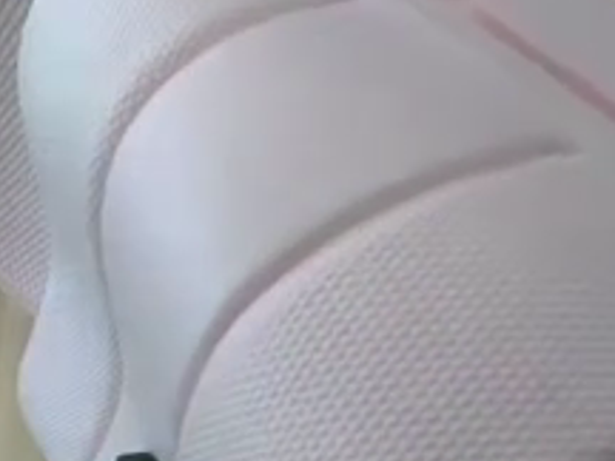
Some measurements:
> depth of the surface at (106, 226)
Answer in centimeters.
The depth is 10.5cm.
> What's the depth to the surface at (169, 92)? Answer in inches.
The camera is 4.0in from the surface at (169, 92).
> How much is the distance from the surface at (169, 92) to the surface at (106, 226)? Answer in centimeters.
Best guess: 1.7cm.
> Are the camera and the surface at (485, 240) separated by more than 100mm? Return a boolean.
false
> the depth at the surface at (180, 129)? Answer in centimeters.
Roughly 9.7cm.
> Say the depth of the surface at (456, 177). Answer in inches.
Looks like 3.4in.
